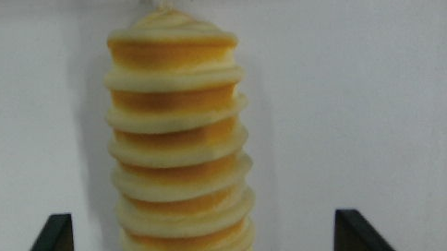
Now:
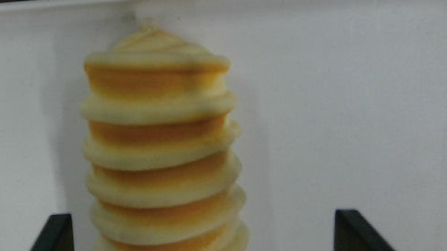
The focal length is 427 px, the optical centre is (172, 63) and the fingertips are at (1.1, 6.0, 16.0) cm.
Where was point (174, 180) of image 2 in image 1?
[188, 143]
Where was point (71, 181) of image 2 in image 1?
[93, 150]
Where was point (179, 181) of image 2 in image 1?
[193, 143]
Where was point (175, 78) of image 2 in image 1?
[189, 51]
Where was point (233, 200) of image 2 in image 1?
[240, 164]
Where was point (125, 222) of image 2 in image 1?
[144, 182]
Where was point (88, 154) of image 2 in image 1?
[110, 121]
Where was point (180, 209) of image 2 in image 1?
[194, 169]
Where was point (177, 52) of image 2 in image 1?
[191, 28]
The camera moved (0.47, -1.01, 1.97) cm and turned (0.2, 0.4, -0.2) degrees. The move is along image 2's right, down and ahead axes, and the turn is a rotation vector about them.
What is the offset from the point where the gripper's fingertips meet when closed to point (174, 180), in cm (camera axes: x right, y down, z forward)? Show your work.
Same point in image 1: (188, 143)
Lens distortion: small
With the camera's turn undone = (188, 143) rotated by (-0.2, -0.4, 0.2) degrees = (185, 145)
Parallax in y = 145 - 180 = -35 px
Pixels from centre = 145 - 63 = 82 px
Depth = (focal length × move down - pixels from centre × move ahead) / parallax = (427 × (-1.01) - 82 × 1.97) / (-35) = (-431.27 - 161.54) / (-35) = -592.81 / (-35) = 16.9 cm
Right of the camera = (x - centre x) × depth / focal length = (174 - 172) × 16.9 / 427 = 0.1 cm
Down from the camera = (y - centre y) × depth / focal length = (180 - 63) × 16.9 / 427 = 4.6 cm
From the fingertips = (right, down, depth) - fingertips = (0.1, 4.6, 16.9) - (1.1, 6.0, 16.0) = (-1.0, -1.4, 0.9) cm
Would closing now pinch that exact spot? maybe
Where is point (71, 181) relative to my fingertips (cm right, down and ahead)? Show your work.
Same point in image 1: (93, 150)
Lens distortion: small
With the camera's turn undone = (93, 150) rotated by (-0.2, -0.4, 0.2) degrees = (90, 151)
Parallax in y = 151 - 181 = -30 px
Pixels from centre = 151 - 63 = 88 px
Depth = (focal length × move down - pixels from centre × move ahead) / parallax = (427 × (-1.01) - 88 × 1.97) / (-30) = (-431.27 - 173.36) / (-30) = -604.63 / (-30) = 20.2 cm
Right of the camera = (x - centre x) × depth / focal length = (71 - 172) × 20.2 / 427 = -4.8 cm
Down from the camera = (y - centre y) × depth / focal length = (181 - 63) × 20.2 / 427 = 5.6 cm
From the fingertips = (right, down, depth) - fingertips = (-4.8, 5.6, 20.2) - (1.1, 6.0, 16.0) = (-5.9, -0.4, 4.2) cm
Would closing now pinch that exact spot? no
